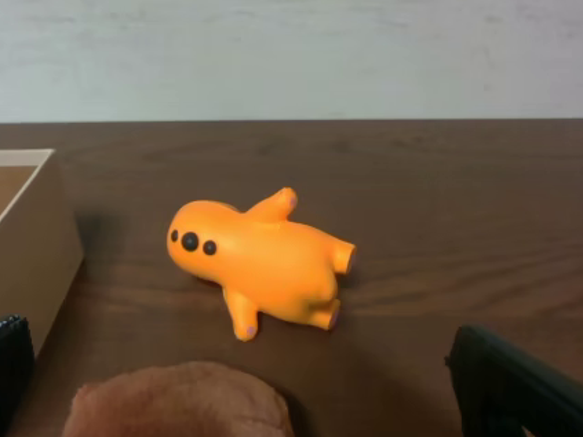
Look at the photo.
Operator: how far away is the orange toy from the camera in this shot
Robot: 28.8 centimetres
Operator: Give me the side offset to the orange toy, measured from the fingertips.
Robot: right 2.2 centimetres
